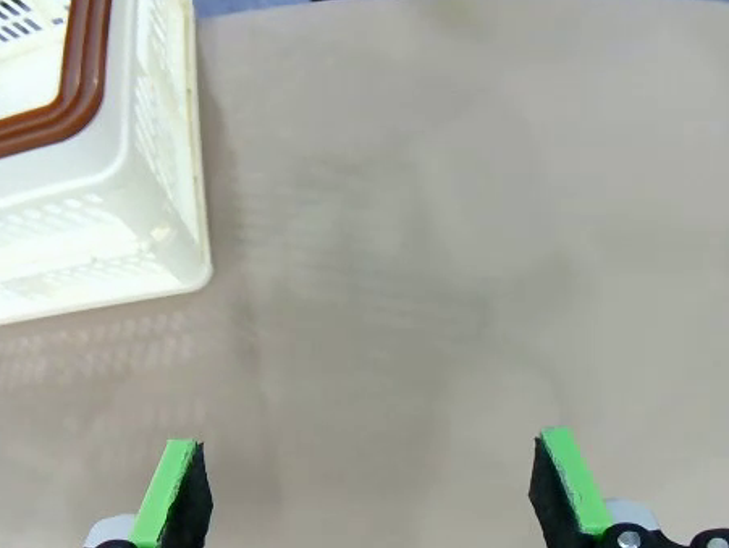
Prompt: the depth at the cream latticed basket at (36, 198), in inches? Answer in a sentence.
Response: Looking through the camera, the cream latticed basket at (36, 198) is about 8.4 in away.

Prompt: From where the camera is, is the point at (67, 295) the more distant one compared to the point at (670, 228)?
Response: no

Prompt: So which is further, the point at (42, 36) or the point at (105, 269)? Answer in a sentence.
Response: In this photo, of the point at (42, 36) and the point at (105, 269), the more distant one is the point at (42, 36).

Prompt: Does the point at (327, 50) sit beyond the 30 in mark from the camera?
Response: no

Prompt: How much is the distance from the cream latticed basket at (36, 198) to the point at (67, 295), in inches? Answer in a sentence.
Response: Taking depth into account, the cream latticed basket at (36, 198) and the point at (67, 295) are 5.6 in apart.

